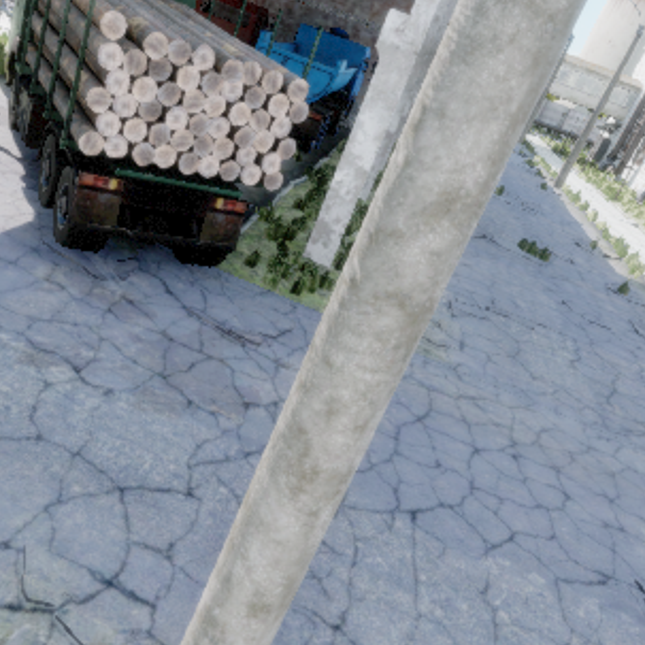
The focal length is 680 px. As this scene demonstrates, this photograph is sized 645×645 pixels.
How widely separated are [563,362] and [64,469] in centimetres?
1075

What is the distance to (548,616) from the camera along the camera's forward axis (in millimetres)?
7156

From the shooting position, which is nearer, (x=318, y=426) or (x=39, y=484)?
(x=318, y=426)

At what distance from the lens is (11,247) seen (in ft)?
31.9

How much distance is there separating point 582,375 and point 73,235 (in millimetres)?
9942

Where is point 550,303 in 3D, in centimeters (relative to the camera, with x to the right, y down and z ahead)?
(564, -47, 1791)

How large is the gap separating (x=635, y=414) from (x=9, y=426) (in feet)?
36.3

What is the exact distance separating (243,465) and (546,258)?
55.7 ft

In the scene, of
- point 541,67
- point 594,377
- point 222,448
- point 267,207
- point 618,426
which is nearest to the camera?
point 541,67

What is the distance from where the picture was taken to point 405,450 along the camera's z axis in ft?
29.3

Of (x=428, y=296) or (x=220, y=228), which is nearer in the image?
(x=428, y=296)

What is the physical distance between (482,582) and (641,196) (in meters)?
47.7

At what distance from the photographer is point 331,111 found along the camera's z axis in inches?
973

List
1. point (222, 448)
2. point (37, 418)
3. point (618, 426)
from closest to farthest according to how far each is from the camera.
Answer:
point (37, 418) < point (222, 448) < point (618, 426)

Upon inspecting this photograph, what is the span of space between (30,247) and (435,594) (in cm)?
741

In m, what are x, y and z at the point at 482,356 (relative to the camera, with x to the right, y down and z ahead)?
(2.86, 0.63, 12.88)

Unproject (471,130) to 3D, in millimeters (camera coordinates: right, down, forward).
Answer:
(483, -636, 2337)

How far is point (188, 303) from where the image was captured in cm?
1026

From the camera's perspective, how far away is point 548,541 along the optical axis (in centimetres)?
834

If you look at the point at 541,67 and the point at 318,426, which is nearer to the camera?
the point at 541,67

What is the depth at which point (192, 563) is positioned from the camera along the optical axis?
5.88 meters

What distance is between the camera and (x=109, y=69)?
8.46 m

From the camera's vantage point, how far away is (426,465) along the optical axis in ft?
28.9
